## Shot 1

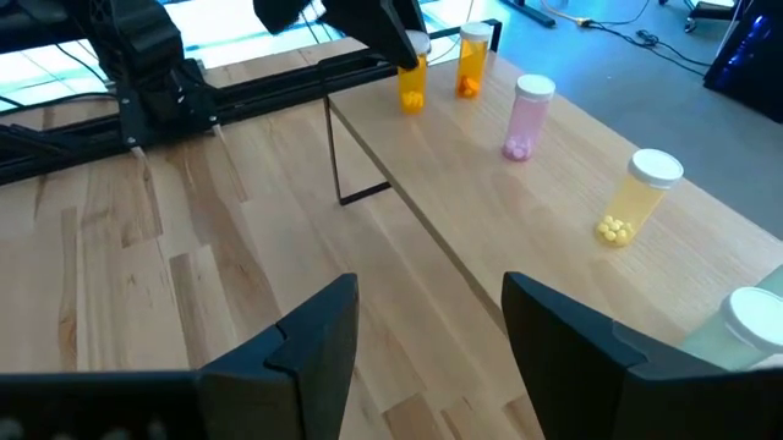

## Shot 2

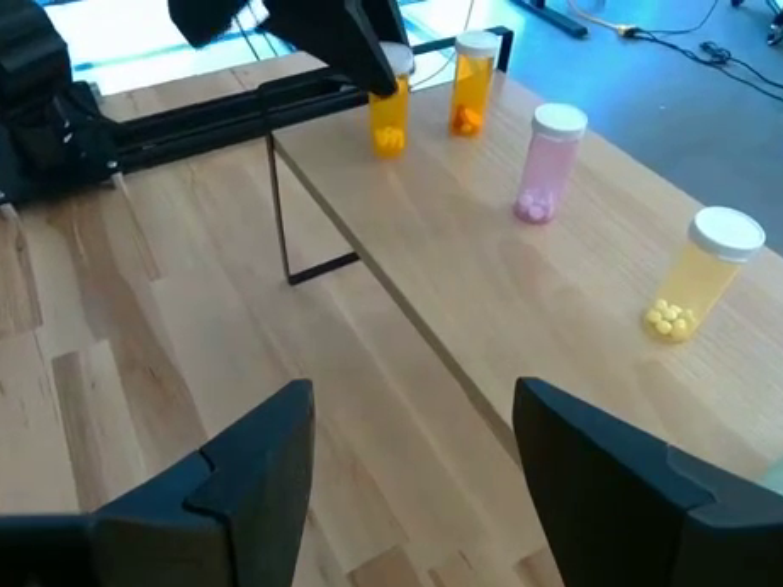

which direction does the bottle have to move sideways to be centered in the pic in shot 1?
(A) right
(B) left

(B)

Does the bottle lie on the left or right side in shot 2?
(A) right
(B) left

(A)

